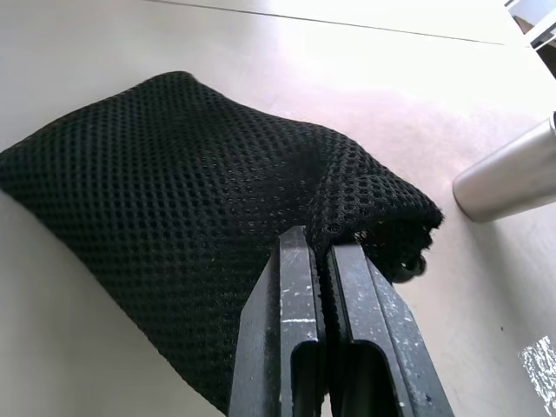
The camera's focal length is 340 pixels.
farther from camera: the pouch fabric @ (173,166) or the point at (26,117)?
The point at (26,117).
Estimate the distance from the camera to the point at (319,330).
2.3 inches.
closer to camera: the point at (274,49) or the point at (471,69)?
The point at (274,49).
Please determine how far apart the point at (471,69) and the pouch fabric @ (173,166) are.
15.6 inches.
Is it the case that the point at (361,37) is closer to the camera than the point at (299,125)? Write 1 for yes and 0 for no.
0
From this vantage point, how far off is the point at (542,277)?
11.4 inches.
